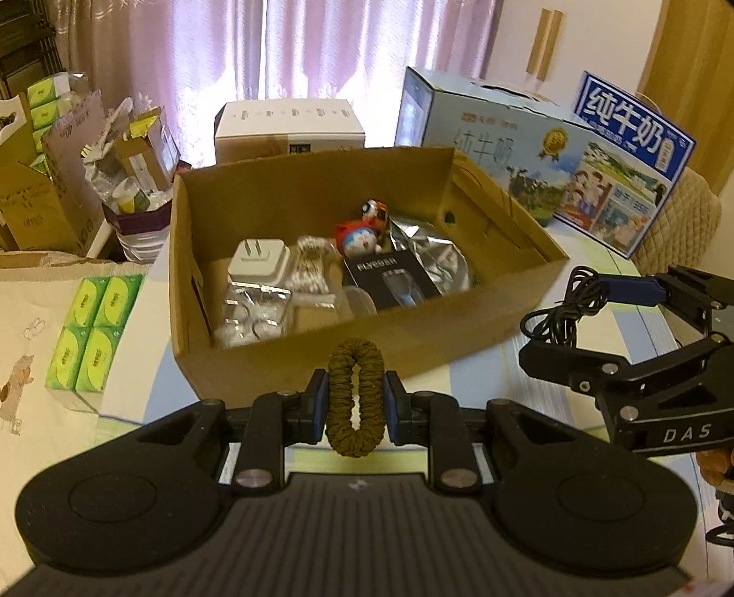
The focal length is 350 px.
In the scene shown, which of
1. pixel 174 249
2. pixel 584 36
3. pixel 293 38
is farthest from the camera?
pixel 293 38

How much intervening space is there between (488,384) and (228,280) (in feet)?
0.98

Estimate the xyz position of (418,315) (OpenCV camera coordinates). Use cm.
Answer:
(3.5, 1.2, 24.0)

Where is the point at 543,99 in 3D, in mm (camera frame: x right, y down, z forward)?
(279, -310, 433)

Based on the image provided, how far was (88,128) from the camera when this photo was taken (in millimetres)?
704

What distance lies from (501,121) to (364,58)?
1.01 m

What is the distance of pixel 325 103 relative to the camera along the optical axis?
43.4 cm

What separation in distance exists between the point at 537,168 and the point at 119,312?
0.75m

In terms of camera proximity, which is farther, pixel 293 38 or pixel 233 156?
pixel 293 38

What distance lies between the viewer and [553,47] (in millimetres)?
650

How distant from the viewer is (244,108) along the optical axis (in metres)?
0.40

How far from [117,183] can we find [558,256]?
1.01 meters

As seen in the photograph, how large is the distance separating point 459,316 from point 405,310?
64mm

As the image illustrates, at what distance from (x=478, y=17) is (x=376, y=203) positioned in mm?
1132

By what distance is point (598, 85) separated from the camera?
0.39 metres

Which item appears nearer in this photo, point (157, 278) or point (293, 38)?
point (157, 278)

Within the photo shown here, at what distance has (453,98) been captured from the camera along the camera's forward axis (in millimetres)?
354

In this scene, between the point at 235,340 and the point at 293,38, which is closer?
the point at 235,340

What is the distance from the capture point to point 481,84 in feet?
1.32

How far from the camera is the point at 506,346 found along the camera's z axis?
379mm

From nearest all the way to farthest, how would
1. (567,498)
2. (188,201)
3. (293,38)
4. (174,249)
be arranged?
(567,498) < (174,249) < (188,201) < (293,38)

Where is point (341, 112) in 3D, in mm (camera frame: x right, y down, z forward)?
(-33, -248, 420)

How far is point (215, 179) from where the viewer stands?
0.31 metres
